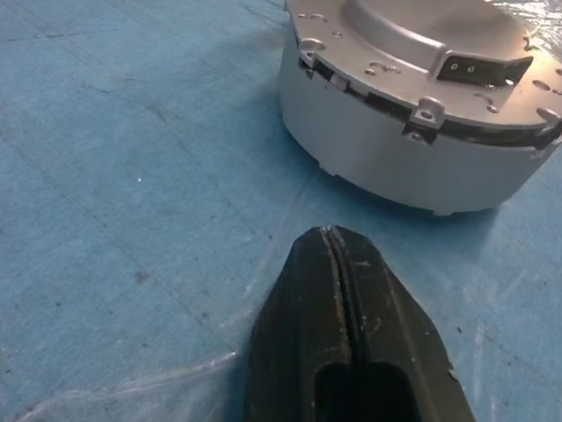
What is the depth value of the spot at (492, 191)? approx. 108 mm
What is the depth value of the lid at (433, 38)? approx. 101 mm
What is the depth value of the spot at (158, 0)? approx. 185 mm
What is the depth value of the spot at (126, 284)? approx. 90 mm
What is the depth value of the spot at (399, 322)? approx. 65 mm
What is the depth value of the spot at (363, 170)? approx. 107 mm
